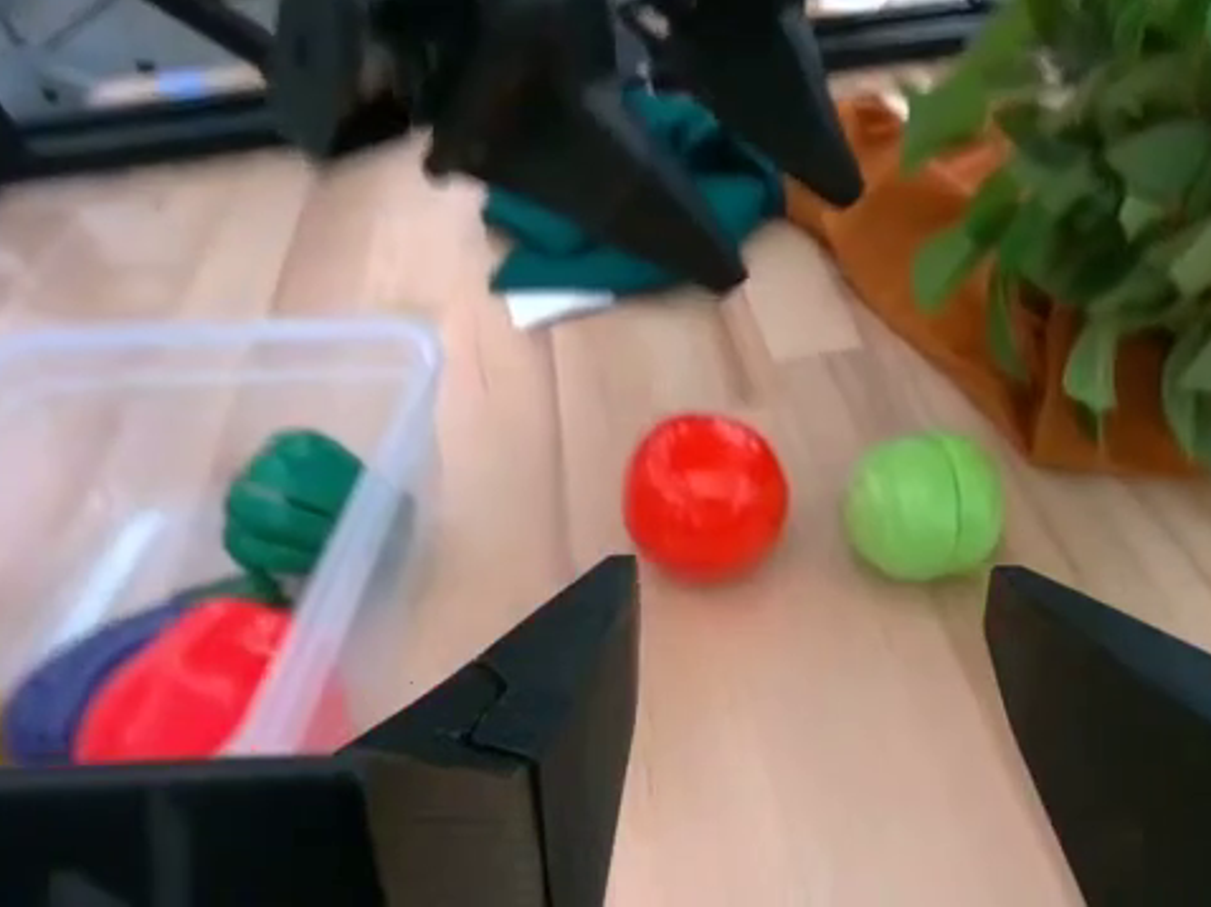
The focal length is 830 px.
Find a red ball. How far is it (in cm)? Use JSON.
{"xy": [705, 495], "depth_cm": 25.2}
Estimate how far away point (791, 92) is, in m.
0.240
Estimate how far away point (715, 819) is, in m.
0.219
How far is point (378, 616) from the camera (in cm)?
27.1
